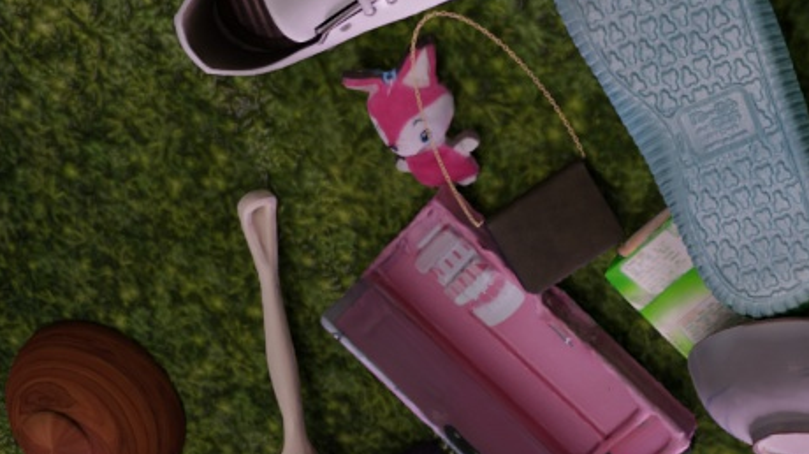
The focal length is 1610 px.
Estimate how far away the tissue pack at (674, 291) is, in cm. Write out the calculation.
Endpoints: (632, 235), (703, 339)
True size: about 7.9 cm
Size in the image = sqrt((703 - 632)^2 + (339 - 235)^2) = 126 px
Depth = focal length * true size / size in the image = 1610 * 7.9 / 126 = 100.9 cm
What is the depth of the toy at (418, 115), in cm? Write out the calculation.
Endpoints: (409, 51), (471, 184)
True size: about 9.3 cm
Size in the image = sqrt((471 - 409)^2 + (184 - 51)^2) = 147 px
Depth = focal length * true size / size in the image = 1610 * 9.3 / 147 = 101.9 cm
